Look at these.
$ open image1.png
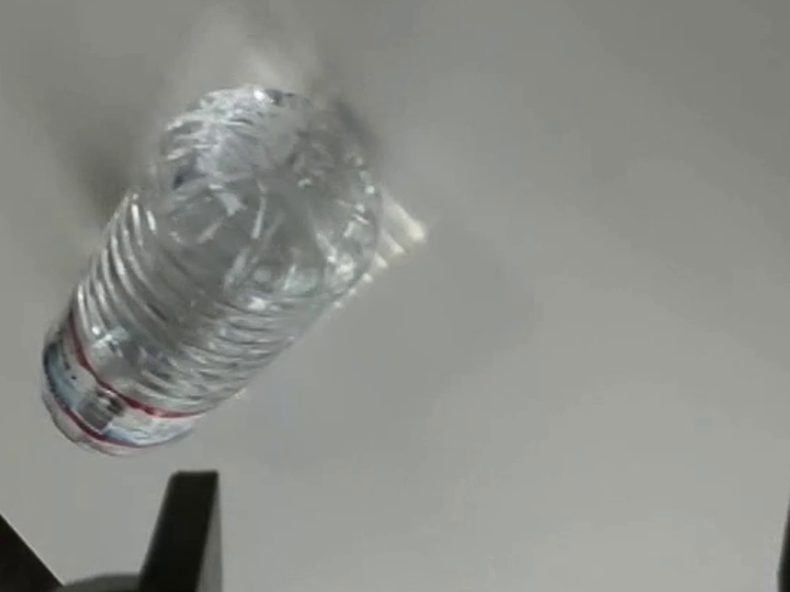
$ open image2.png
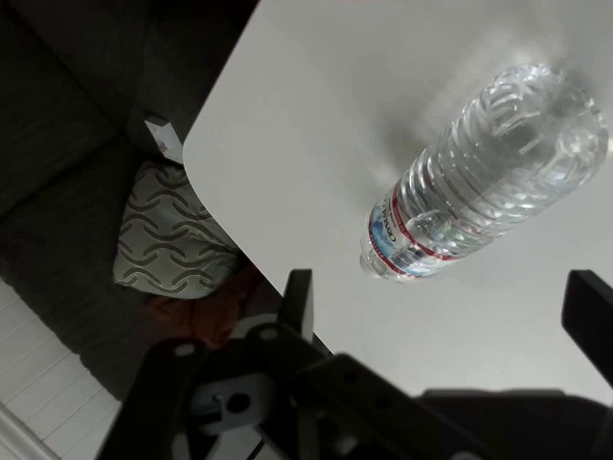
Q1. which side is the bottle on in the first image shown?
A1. left

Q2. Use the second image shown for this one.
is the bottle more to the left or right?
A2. right

